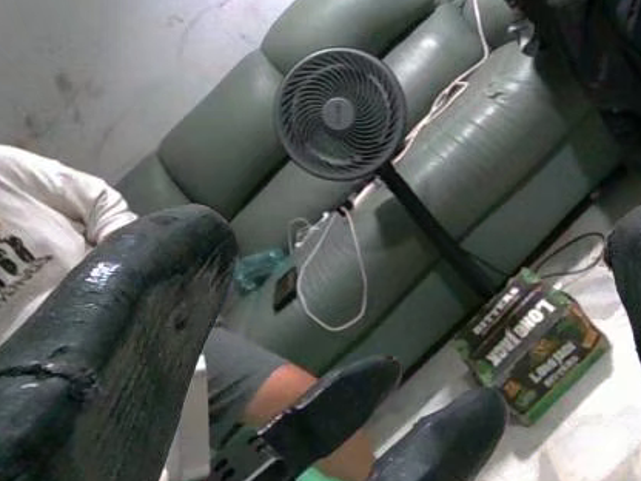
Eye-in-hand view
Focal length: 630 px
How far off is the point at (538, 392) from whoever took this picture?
From the lens, the point at (538, 392) is about 118.8 cm away.
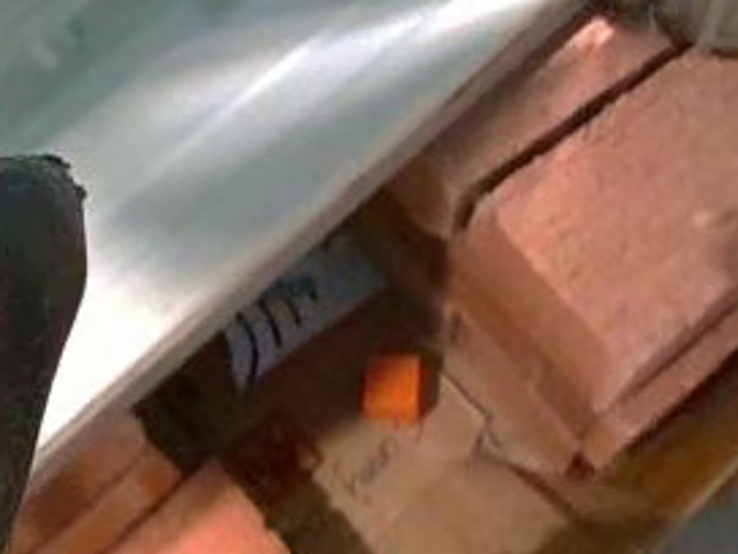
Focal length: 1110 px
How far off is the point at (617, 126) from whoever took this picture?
From the lens, the point at (617, 126) is about 46.3 cm away.
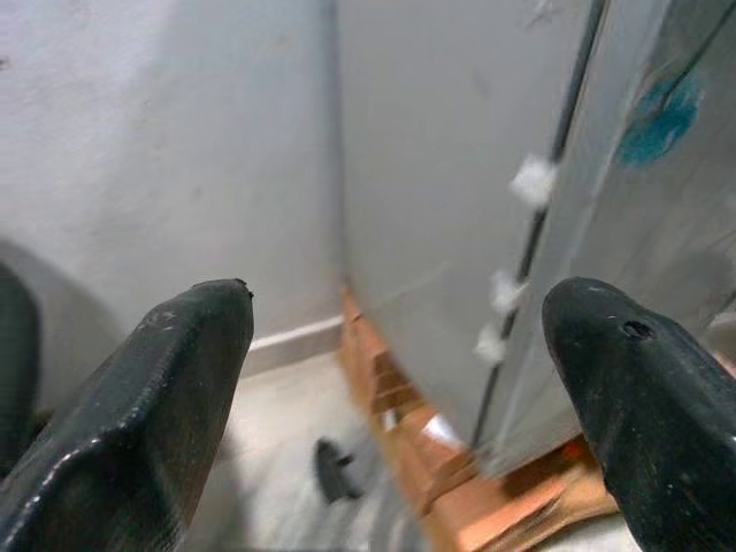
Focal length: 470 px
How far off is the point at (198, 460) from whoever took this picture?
From the lens, the point at (198, 460) is about 7.4 cm away.
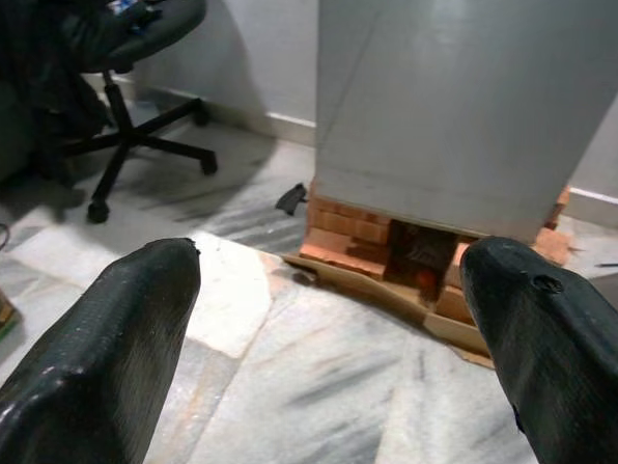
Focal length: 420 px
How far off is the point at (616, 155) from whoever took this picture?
From the lens, the point at (616, 155) is about 102.6 cm away.
